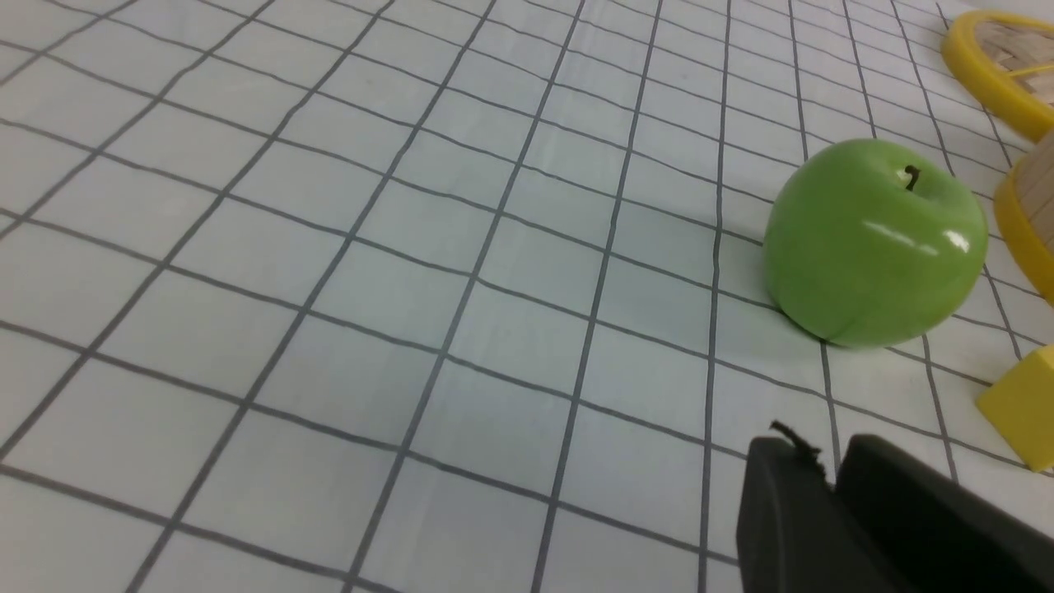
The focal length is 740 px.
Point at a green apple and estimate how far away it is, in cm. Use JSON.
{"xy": [876, 233], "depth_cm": 26.1}
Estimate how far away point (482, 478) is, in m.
0.222
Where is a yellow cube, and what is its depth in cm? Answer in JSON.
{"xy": [1015, 404], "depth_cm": 28.6}
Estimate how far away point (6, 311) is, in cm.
21.7
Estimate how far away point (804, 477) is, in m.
0.101
